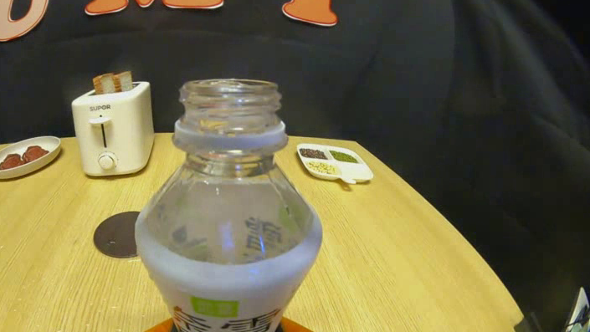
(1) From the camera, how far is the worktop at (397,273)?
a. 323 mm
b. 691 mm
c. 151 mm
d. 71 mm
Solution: a.
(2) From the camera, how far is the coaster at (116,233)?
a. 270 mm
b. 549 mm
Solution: a.
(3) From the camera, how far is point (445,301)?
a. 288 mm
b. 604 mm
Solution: a.
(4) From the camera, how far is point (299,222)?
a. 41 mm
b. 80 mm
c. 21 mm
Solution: b.
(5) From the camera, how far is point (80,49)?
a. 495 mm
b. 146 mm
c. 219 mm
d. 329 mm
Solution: a.
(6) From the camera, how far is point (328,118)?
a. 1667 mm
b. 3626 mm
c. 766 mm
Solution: c.
